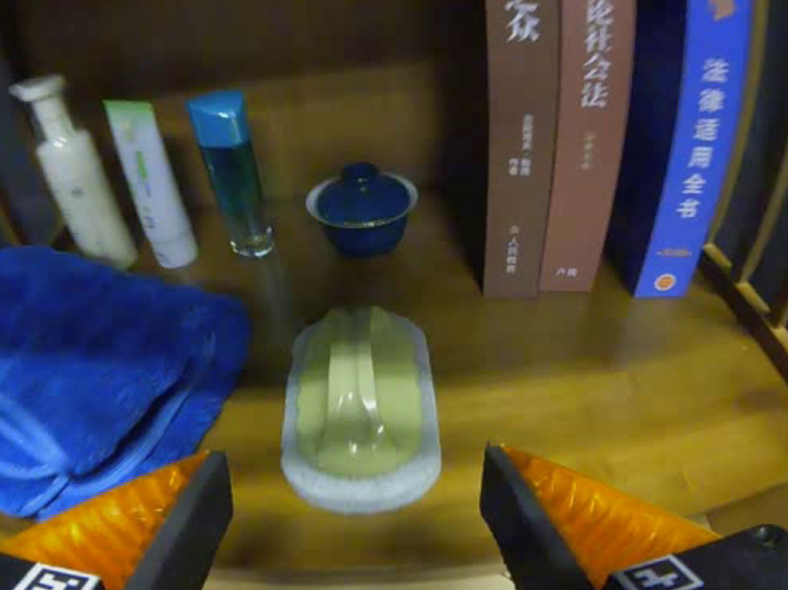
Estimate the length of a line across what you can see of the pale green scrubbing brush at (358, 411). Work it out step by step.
Physical size ≈ 7.0 cm
Endpoints: (285, 411), (436, 411)
Size in the image = 436 − 285 = 151 px
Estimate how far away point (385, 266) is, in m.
0.364
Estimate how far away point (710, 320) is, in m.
0.275
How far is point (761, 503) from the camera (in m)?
0.167
